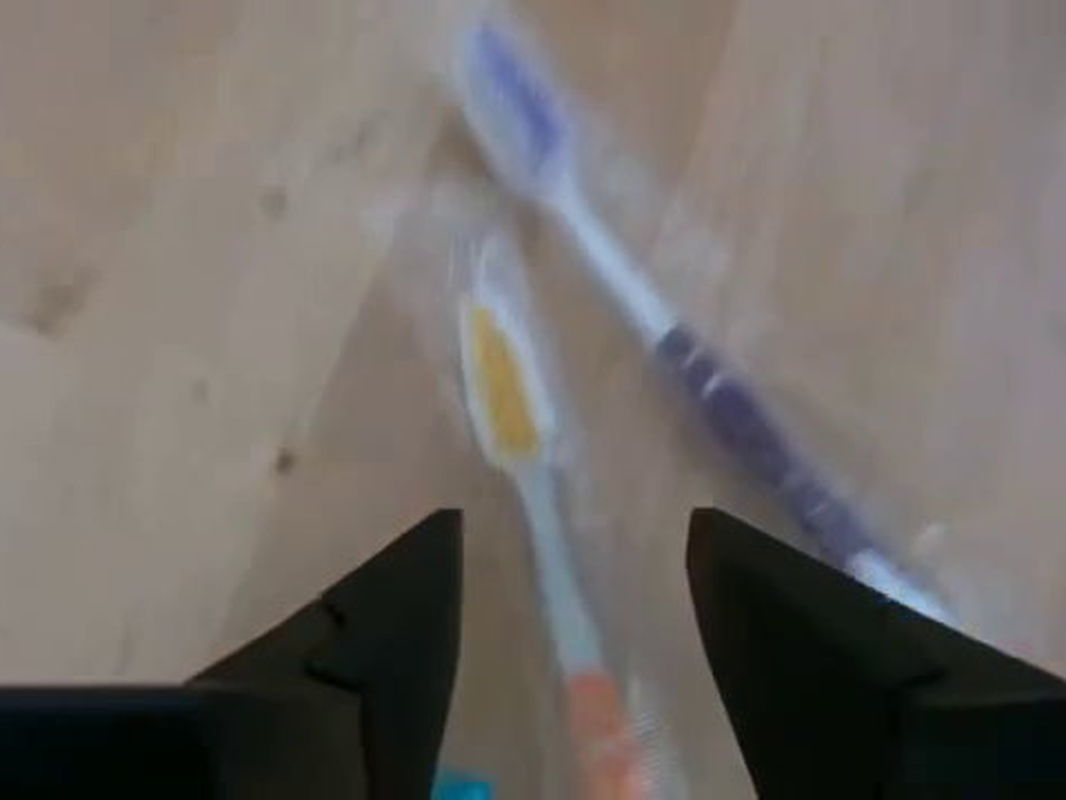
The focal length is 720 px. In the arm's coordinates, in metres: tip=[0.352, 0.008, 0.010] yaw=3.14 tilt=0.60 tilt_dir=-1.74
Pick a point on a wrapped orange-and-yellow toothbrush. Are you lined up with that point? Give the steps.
Wrapped orange-and-yellow toothbrush: at (511, 412)
Going straight down, the gripper lands at: (554, 539)
Gap right in the picture ≈ -0.008 m
Gap up in the picture ≈ 0.022 m
Picture right, in the arm's axes = (cos(yaw), sin(yaw)) = (cos(3.14), sin(3.14)) = (-1.000, 0.002)
Picture up, in the arm's axes = (-sin(yaw), cos(yaw)) = (-0.002, -1.000)
Move = gap right · picture right + gap up · picture up = -0.008 · (-1.000, 0.002) + 0.022 · (-0.002, -1.000) = (0.008, -0.022) m
Goal = tip + move = (0.352, 0.008) + (0.008, -0.022) = (0.360, -0.014) m
Length of the move = √(0.008² + (-0.022)²) = 0.023 m
Lined up (within 0.02 m)? 0.023 ≥ 0.02, so no
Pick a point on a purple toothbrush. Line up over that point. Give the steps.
Purple toothbrush: at (722, 401)
Going straight down, the gripper lands at: (554, 539)
Gap right in the picture ≈ 0.029 m
Gap up in the picture ≈ 0.023 m
Picture right, in the arm's axes = (cos(yaw), sin(yaw)) = (cos(3.14), sin(3.14)) = (-1.000, 0.002)
Picture up, in the arm's axes = (-sin(yaw), cos(yaw)) = (-0.002, -1.000)
Move = gap right · picture right + gap up · picture up = 0.029 · (-1.000, 0.002) + 0.023 · (-0.002, -1.000) = (-0.029, -0.023) m
Goal = tip + move = (0.352, 0.008) + (-0.029, -0.023) = (0.323, -0.015) m
Length of the move = √((-0.029)² + (-0.023)²) = 0.037 m
Lined up before the move (within 0.02 m)? 0.037 ≥ 0.02, so no
